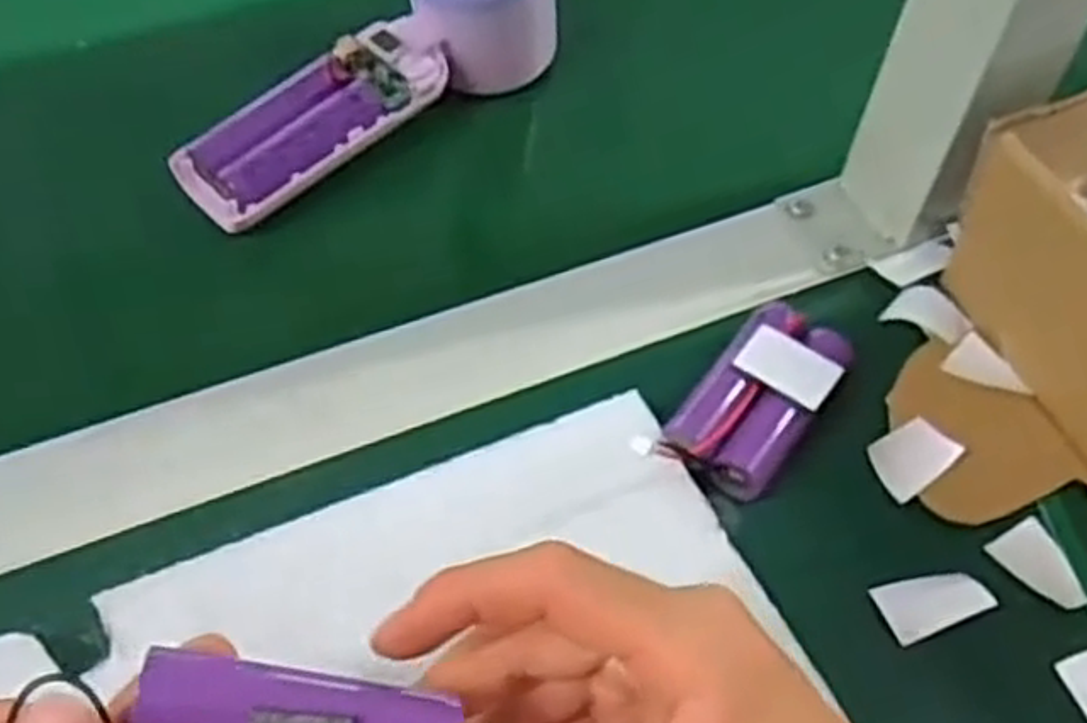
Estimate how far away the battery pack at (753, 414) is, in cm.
36.9
